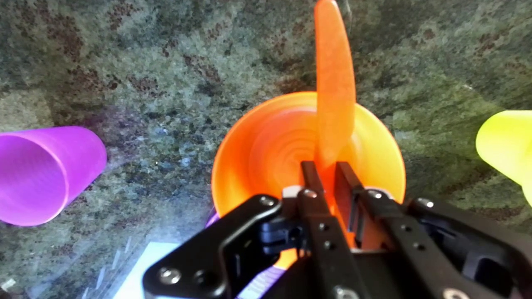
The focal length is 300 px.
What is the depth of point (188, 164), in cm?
32.3
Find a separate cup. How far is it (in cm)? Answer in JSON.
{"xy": [47, 190], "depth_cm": 28.3}
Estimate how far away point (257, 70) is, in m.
0.30
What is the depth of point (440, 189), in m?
0.33
